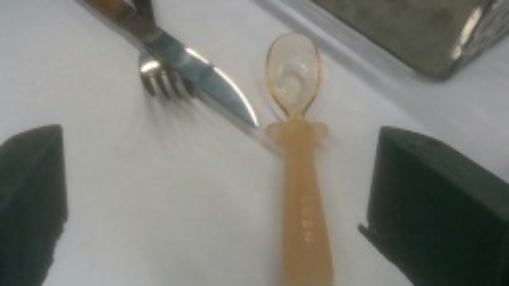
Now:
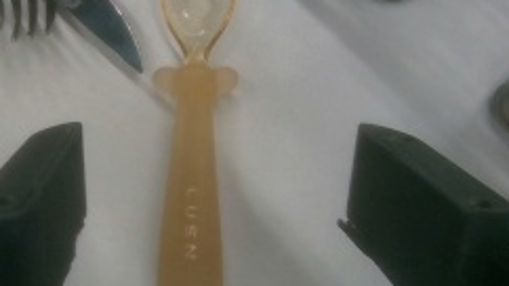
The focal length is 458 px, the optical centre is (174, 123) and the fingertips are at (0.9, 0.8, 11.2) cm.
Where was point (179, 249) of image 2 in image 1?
[299, 236]
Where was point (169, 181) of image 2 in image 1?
[284, 199]
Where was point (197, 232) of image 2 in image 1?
[311, 224]
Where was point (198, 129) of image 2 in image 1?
[304, 161]
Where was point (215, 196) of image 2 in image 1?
[321, 204]
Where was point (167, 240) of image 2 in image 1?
[288, 233]
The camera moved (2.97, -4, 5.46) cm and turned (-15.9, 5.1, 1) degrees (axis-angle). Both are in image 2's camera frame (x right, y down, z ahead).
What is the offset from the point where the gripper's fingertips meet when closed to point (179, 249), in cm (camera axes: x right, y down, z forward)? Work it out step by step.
Same point in image 1: (299, 236)
Lens distortion: small
With the camera's turn undone = (299, 236) rotated by (15.9, -5.1, -1) degrees = (254, 104)
Shift in y = 104 − 249 = -145 px
Pixels from centre = 104 − 123 = -19 px
Depth = (focal length × move down − pixels from centre × move ahead) ÷ shift = (458 × (-4) − (-19) × 5.46) ÷ (-145) = (-1832 − (-103.74)) ÷ (-145) = -1728.26 ÷ (-145) = 11.9 cm
Right of the camera = (x − centre x) × depth ÷ focal length = (179 − 174) × 11.9 ÷ 458 = 0.1 cm
Down from the camera = (y − centre y) × depth ÷ focal length = (249 − 123) × 11.9 ÷ 458 = 3.3 cm
Offset = (right, down, depth) − fingertips = (0.1, 3.3, 11.9) − (0.9, 0.8, 11.2) = (-0.8, 2.5, 0.7) cm
Between the fingers? no
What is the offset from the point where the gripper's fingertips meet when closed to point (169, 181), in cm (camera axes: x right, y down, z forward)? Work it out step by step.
Same point in image 1: (284, 199)
Lens distortion: small
With the camera's turn undone = (284, 199) rotated by (15.9, -5.1, -1) degrees = (241, 69)
Shift in y = 69 − 181 = -112 px
Pixels from centre = 69 − 123 = -54 px
Depth = (focal length × move down − pixels from centre × move ahead) ÷ shift = (458 × (-4) − (-54) × 5.46) ÷ (-112) = (-1832 − (-294.84)) ÷ (-112) = -1537.16 ÷ (-112) = 13.7 cm
Right of the camera = (x − centre x) × depth ÷ focal length = (169 − 174) × 13.7 ÷ 458 = -0.1 cm
Down from the camera = (y − centre y) × depth ÷ focal length = (181 − 123) × 13.7 ÷ 458 = 1.7 cm
Offset = (right, down, depth) − fingertips = (-0.1, 1.7, 13.7) − (0.9, 0.8, 11.2) = (-1.0, 0.9, 2.5) cm
Between the fingers? no
